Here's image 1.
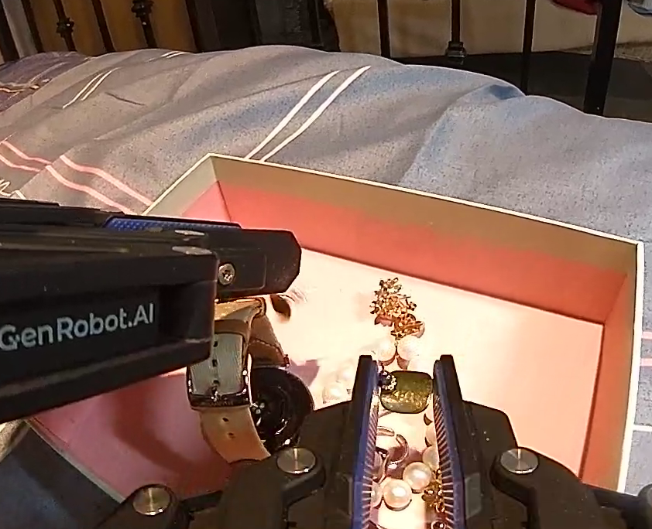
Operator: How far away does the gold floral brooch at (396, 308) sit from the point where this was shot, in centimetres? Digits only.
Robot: 19.6
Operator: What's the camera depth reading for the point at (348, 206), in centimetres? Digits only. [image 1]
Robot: 20.2
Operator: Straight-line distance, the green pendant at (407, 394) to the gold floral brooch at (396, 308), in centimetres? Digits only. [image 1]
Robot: 4.0
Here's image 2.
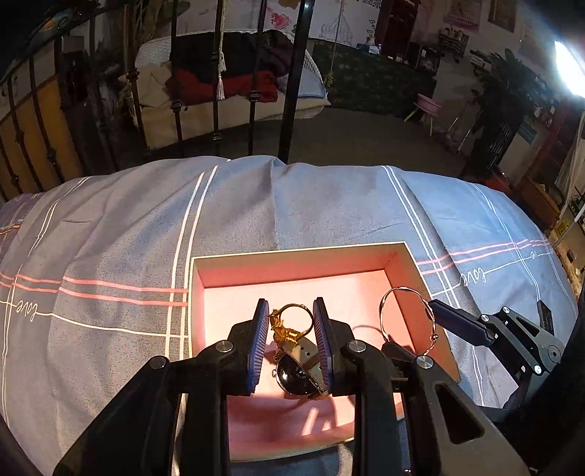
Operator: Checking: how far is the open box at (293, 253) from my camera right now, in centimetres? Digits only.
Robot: 17.9
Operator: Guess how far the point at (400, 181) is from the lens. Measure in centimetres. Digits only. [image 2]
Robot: 33.9
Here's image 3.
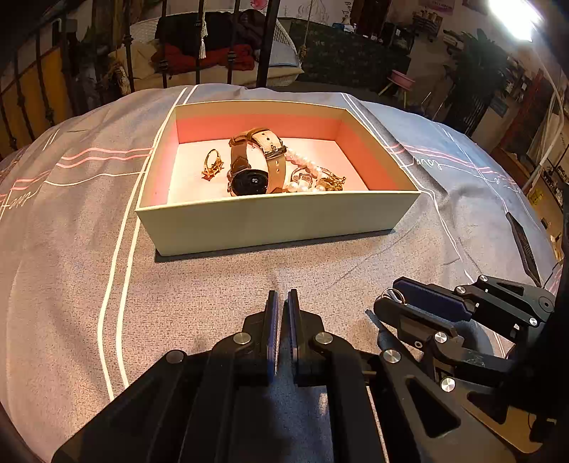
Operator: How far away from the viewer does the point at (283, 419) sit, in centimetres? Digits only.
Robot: 8.6
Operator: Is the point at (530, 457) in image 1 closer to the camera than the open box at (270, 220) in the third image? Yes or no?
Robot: yes
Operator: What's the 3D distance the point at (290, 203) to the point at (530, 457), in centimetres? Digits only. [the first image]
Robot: 16.4
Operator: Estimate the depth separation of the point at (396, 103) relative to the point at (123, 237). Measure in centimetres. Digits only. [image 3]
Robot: 197.6
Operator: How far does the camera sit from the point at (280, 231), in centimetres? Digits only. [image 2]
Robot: 24.1
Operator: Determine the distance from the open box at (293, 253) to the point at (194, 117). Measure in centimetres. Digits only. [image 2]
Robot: 101.6
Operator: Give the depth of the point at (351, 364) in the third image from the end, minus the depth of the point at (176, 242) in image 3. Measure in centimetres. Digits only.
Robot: 6.3
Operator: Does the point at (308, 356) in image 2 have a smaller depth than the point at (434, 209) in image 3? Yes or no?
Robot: yes
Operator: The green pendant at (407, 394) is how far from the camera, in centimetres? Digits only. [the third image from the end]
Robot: 16.8
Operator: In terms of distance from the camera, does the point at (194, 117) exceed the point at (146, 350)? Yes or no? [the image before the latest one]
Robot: yes
